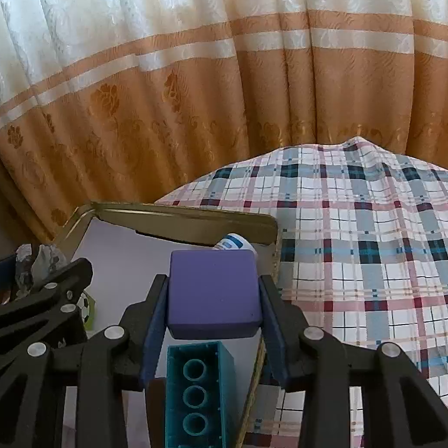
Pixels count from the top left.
In this photo, of the purple block and the plaid cloth, the one closer to the camera is the purple block.
Edge to edge, the purple block spans 4 cm.
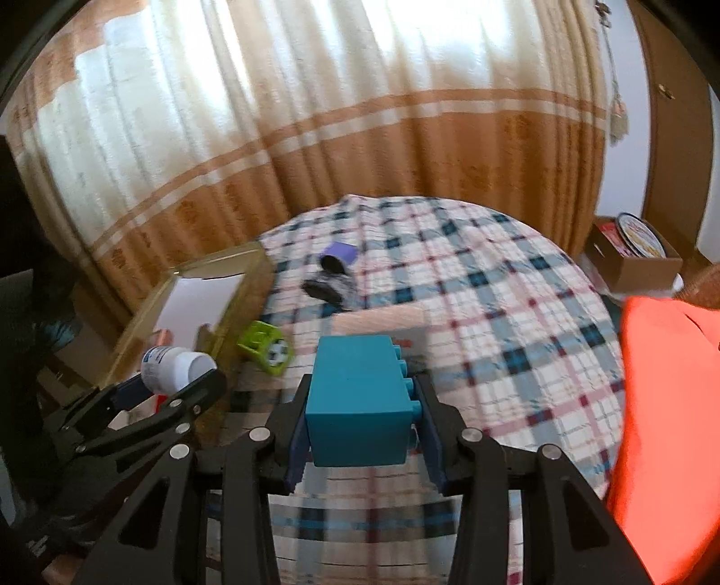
Edge to edge, the teal building block spans 4 cm.
